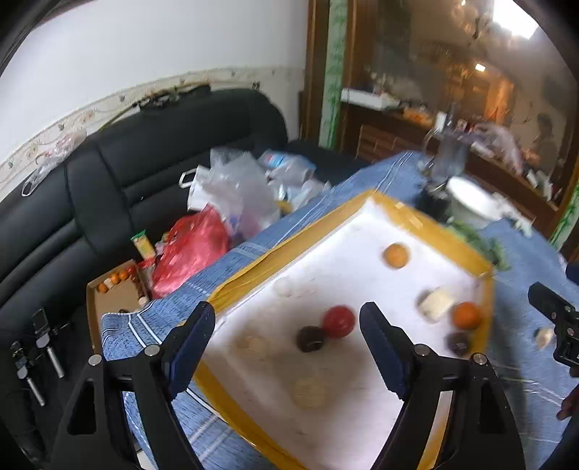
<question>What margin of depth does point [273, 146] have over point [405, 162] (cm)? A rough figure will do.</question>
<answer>53 cm</answer>
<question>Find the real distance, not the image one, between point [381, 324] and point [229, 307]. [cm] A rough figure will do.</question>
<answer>15 cm</answer>
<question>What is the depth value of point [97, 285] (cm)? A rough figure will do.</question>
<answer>53 cm</answer>
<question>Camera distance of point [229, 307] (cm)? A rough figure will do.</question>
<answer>20 cm</answer>
